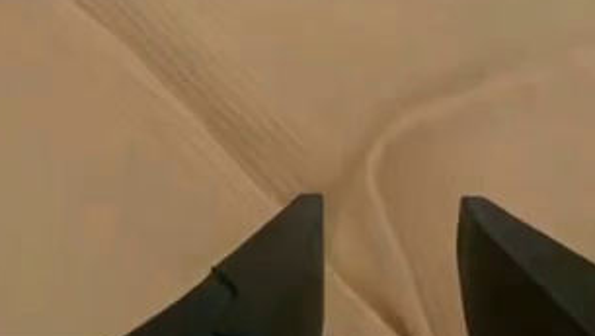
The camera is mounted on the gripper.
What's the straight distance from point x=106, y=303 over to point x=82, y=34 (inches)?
around 3.2 in
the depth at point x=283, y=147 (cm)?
around 19.2 cm
